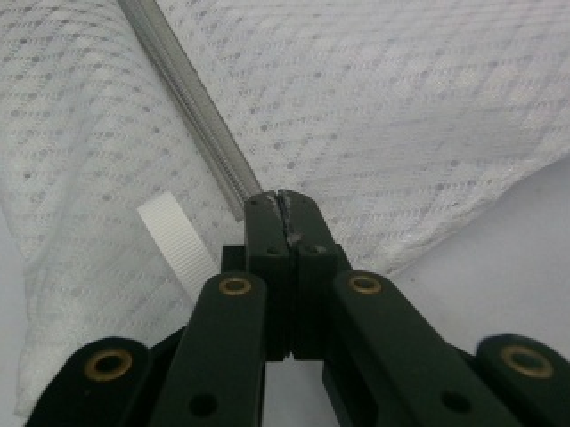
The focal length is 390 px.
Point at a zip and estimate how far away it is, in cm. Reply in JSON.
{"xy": [205, 125], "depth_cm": 13.8}
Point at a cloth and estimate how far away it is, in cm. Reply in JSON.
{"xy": [398, 104], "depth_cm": 12.6}
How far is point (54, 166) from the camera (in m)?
0.13
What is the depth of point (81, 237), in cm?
10.1
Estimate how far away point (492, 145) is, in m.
0.11
